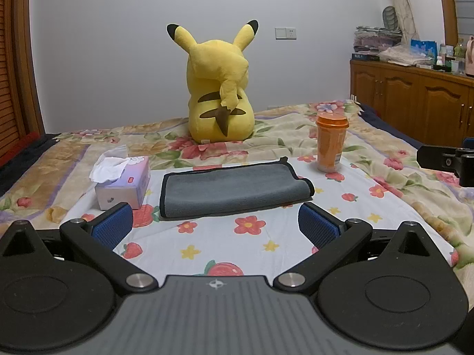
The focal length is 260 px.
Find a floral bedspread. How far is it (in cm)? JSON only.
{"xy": [41, 198], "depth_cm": 52.7}
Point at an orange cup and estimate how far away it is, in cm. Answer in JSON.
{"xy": [331, 125], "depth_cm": 54.5}
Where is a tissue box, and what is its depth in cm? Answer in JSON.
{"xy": [129, 189], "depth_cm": 47.2}
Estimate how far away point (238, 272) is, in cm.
32.5
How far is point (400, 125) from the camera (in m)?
1.401
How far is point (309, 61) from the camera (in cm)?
186.3
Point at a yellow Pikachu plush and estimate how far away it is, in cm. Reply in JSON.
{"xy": [221, 112], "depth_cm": 81.9}
